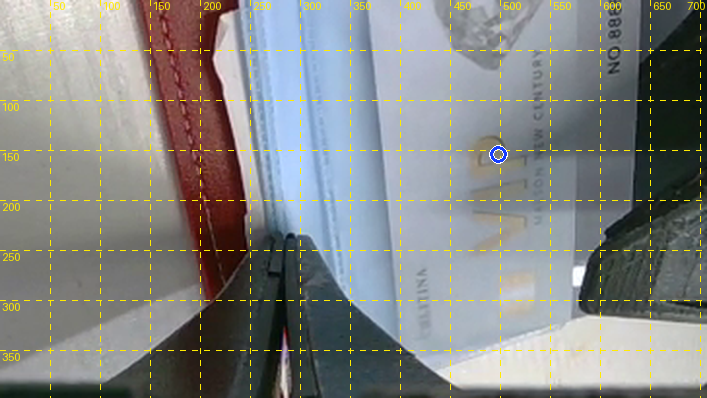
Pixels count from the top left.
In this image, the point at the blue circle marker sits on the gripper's right.
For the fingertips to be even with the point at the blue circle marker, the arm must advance 0.8 inches.
